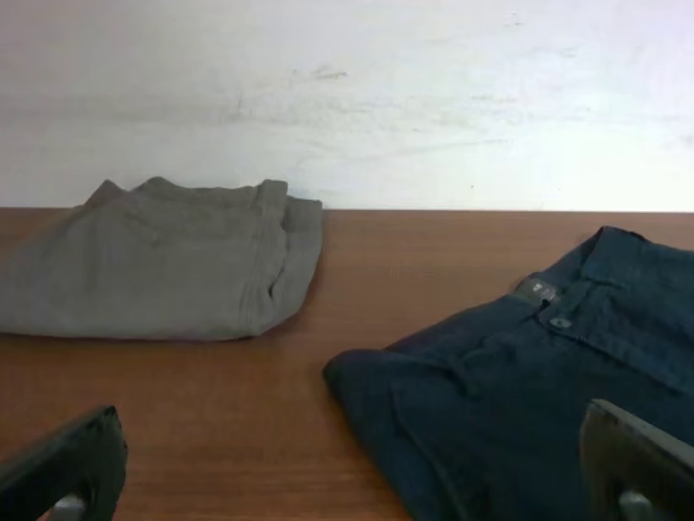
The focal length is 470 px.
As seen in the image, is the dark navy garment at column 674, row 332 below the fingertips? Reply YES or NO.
NO.
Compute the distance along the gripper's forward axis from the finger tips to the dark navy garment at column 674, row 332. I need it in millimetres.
249 mm ahead.
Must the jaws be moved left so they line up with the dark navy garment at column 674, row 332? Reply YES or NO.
NO
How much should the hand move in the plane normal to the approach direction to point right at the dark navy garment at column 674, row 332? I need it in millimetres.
Go 263 mm to the right and 149 mm down.
